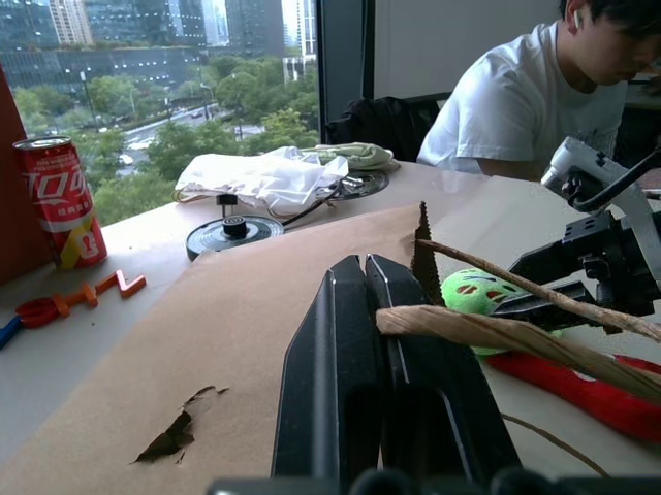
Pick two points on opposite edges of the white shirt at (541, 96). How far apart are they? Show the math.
Physical size ≈ 38.5 cm
Opposite edges: (448, 100), (625, 94)
Apparent size = √((625 - 448)² + (100 - 94)²) = 177 px
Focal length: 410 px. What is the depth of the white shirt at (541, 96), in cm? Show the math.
Distance from the camera = focal length × physical size / apparent size = 410 × 38.5 / 177 = 89.2 cm
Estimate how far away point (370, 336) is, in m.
0.062
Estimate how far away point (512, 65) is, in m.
0.838
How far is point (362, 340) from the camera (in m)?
0.061
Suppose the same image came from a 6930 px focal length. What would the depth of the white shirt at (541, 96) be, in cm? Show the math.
Distance from the camera = focal length × physical size / apparent size = 6930 × 38.5 / 177 = 1507.4 cm
